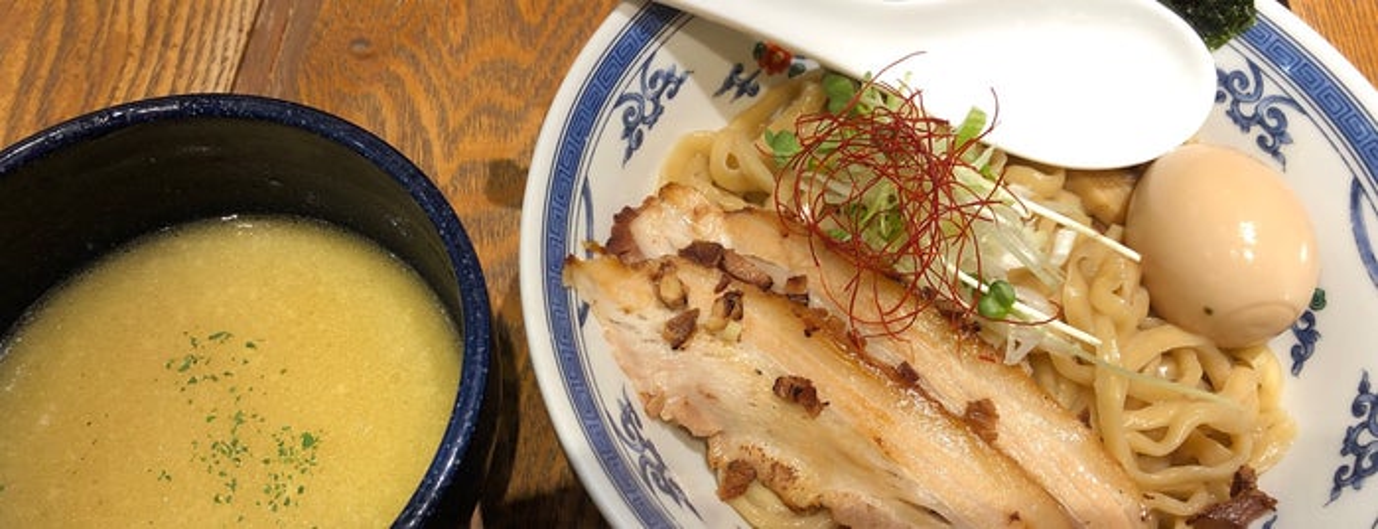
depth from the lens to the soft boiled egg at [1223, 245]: 33.9 cm
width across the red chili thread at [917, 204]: 5.3 cm
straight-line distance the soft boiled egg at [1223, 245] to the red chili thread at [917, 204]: 7.4 cm
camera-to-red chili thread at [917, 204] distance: 35.2 cm
